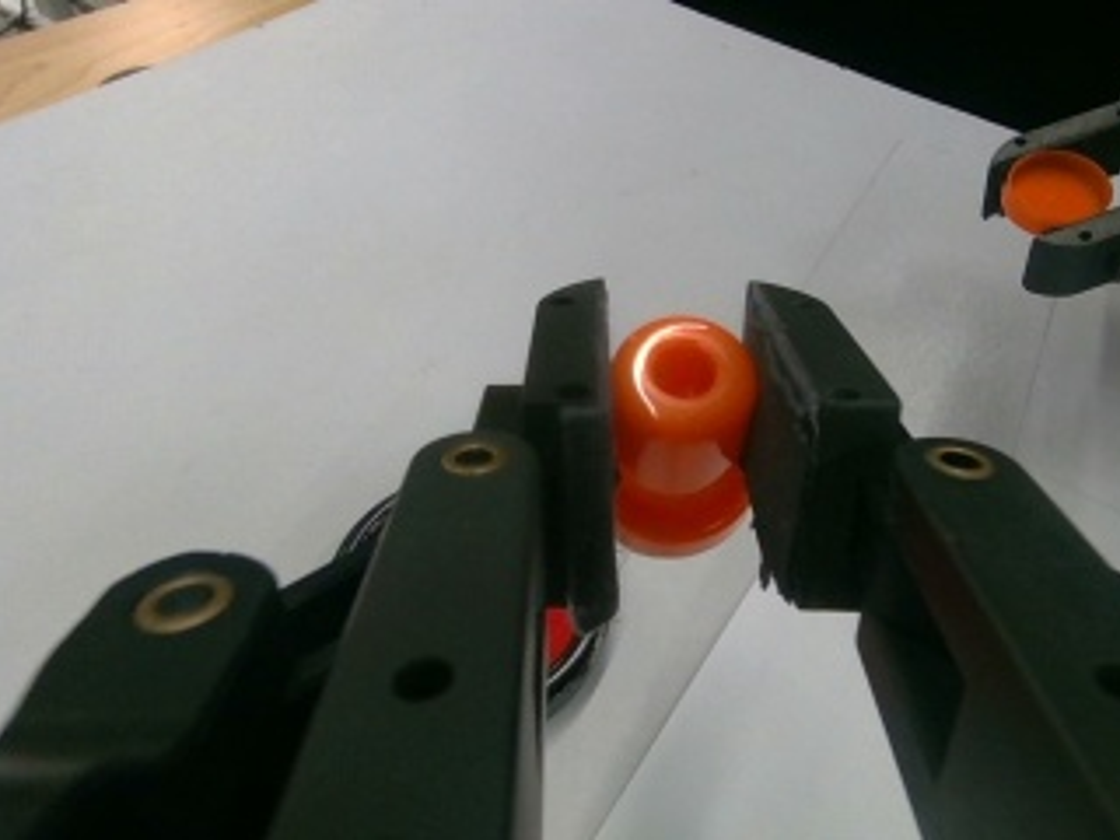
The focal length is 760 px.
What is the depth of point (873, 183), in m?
0.357
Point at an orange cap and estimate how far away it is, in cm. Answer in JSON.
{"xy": [1058, 187], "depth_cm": 21.0}
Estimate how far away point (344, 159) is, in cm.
30.6
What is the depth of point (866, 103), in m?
0.409
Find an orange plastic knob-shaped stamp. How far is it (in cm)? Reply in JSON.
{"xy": [680, 362], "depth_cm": 9.6}
